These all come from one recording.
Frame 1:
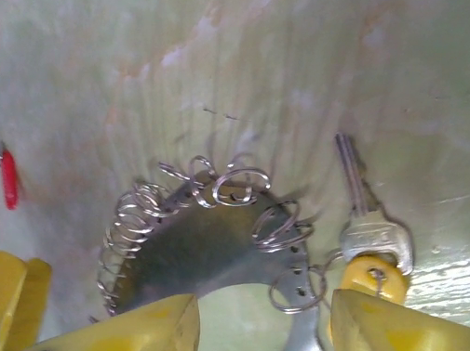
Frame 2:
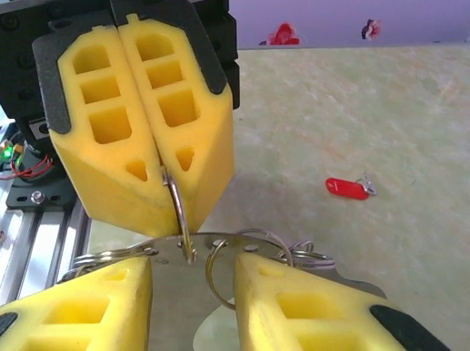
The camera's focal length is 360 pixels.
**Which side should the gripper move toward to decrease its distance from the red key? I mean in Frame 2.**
right

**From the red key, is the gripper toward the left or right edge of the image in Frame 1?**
right

